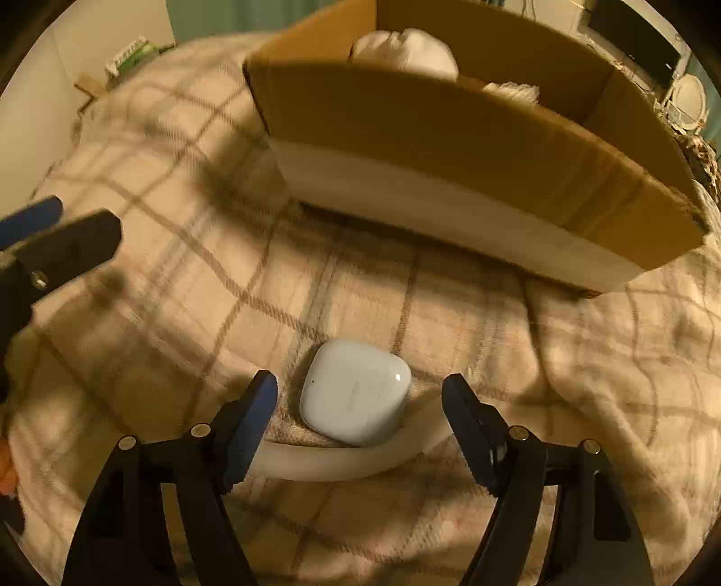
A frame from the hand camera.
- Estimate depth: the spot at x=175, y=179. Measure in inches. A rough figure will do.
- About 5 in.
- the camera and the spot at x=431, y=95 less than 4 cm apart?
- No.
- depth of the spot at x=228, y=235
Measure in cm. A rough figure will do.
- About 15 cm.
